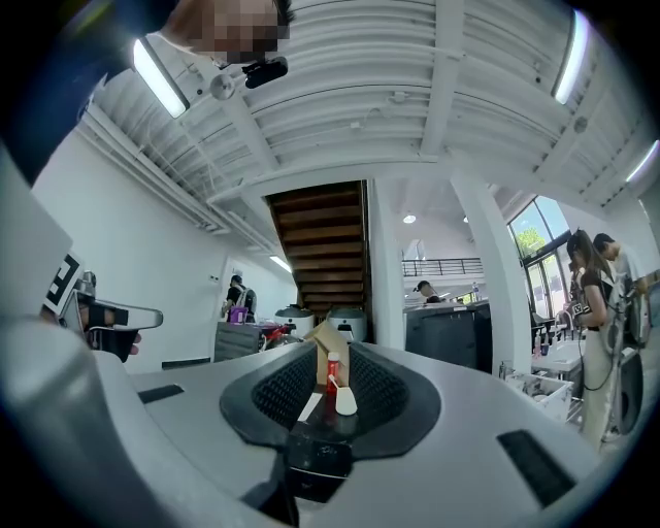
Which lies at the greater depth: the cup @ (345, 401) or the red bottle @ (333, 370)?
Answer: I think the red bottle.
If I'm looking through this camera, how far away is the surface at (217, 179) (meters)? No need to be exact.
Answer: Estimated at 1.67 m.
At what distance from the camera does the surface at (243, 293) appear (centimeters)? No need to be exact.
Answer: Maybe 241 cm.
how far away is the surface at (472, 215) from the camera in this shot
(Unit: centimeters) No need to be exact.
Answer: Its depth is about 107 cm.
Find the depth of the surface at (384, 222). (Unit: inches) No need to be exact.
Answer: Approximately 51 in.
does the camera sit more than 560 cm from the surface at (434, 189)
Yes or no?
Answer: No
